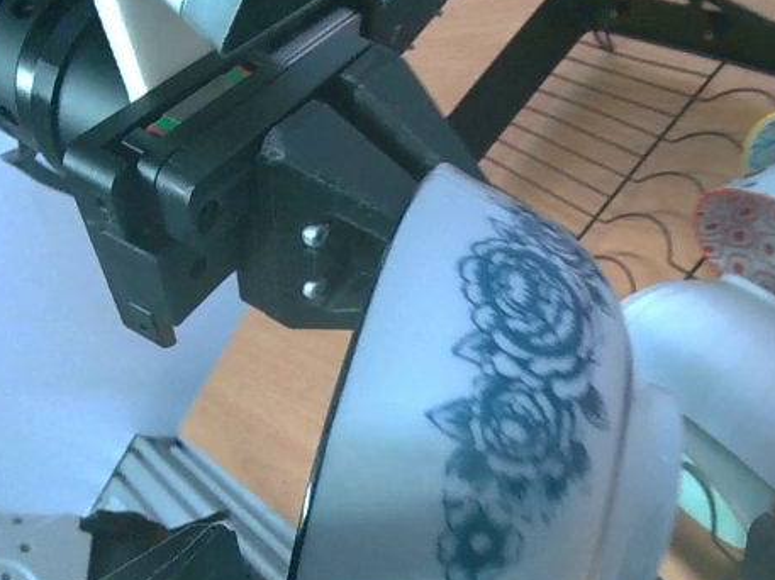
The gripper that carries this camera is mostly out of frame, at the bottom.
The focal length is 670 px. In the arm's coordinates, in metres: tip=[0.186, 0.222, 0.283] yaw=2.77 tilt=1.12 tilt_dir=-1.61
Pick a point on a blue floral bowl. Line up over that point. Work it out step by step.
Blue floral bowl: pixel (490, 501)
Where the gripper would land: (493, 562)
Error right in the picture ≈ 0.003 m
Error up in the picture ≈ 0.006 m
Picture right, in the arm's axes = (cos(yaw), sin(yaw)) = (cos(2.77), sin(2.77)) = (-0.932, 0.363)
Picture up, in the arm's axes = (-sin(yaw), cos(yaw)) = (-0.363, -0.932)
Move = error right × picture right + error up × picture up = 0.003 × (-0.932, 0.363) + 0.006 × (-0.363, -0.932) = (-0.005, -0.005) m
Target = tip + move = (0.186, 0.222) + (-0.005, -0.005) = (0.181, 0.217) m
Length of the move = √((-0.005)² + (-0.005)²) = 0.007 m
Lined up before the move (within 0.02 m)? 0.007 < 0.02, so yes
